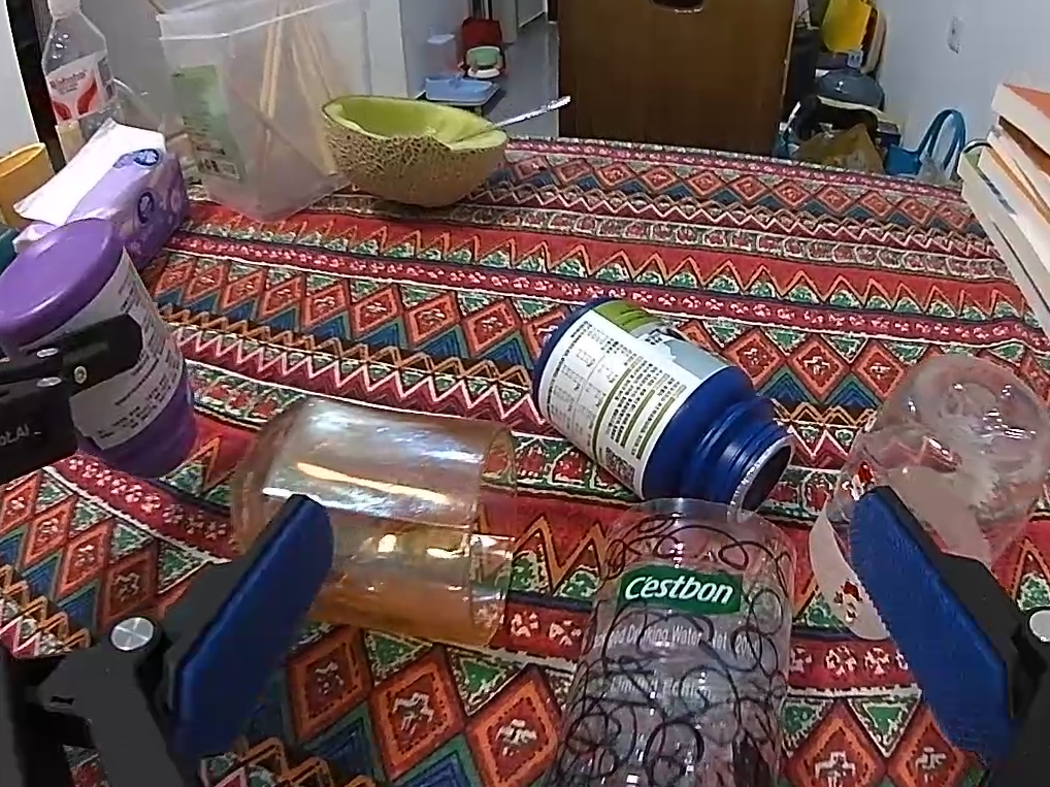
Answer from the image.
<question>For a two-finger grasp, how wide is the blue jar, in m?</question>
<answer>0.058 m.</answer>
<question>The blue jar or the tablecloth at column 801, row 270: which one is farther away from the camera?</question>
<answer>The tablecloth.</answer>
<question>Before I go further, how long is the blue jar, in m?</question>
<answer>0.103 m.</answer>
